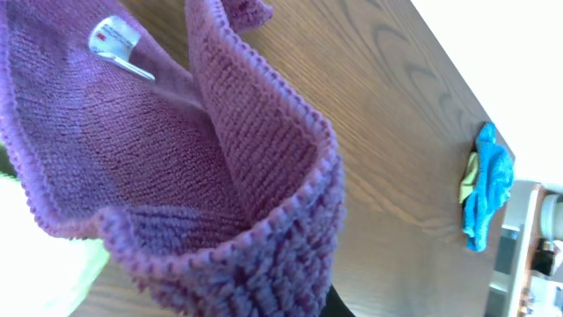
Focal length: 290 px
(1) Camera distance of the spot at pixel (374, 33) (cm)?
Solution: 42.3 centimeters
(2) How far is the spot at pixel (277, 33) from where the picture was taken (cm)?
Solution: 32.0 centimeters
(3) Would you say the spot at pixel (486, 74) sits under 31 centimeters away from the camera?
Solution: nope
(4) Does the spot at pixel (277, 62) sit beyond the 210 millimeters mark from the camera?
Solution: yep
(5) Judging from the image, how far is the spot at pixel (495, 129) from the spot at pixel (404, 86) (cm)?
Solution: 40.3 centimeters
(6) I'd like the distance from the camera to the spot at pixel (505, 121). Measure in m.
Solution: 0.752 meters
